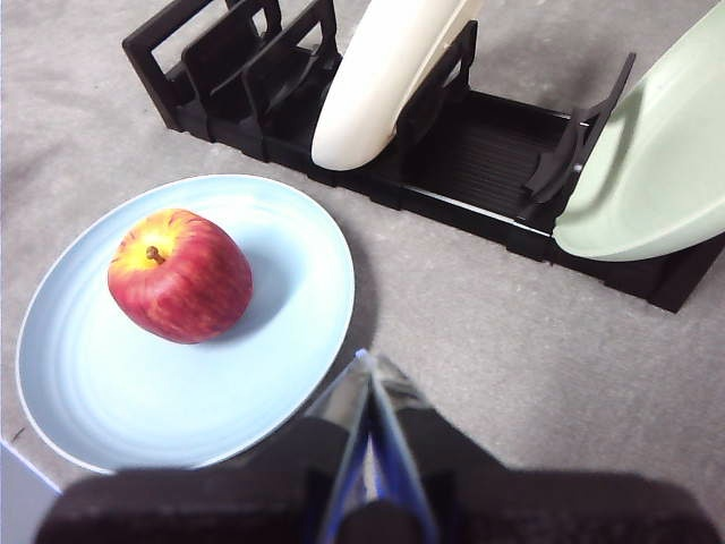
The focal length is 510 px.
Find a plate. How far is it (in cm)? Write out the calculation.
Location: (282, 340)
Opposite edges: (20, 333), (351, 311)
Span in pixels = sqrt((351 - 20)^2 + (333 - 311)^2) = 332 px
Actual span: about 19.9 cm
Depth = focal length * actual span / span in pixels = 510 * 19.9 / 332 = 30.6 cm
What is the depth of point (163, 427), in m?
0.279
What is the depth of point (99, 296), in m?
0.333
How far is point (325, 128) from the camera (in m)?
0.251
